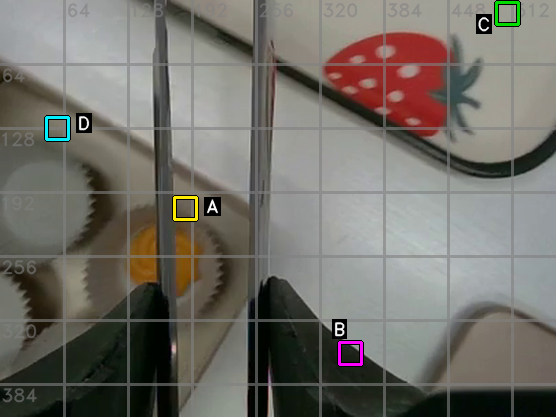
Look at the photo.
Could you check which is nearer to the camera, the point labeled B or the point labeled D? the point labeled B
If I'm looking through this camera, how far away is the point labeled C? 30.1 centimeters
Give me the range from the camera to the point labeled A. 29.8 centimeters
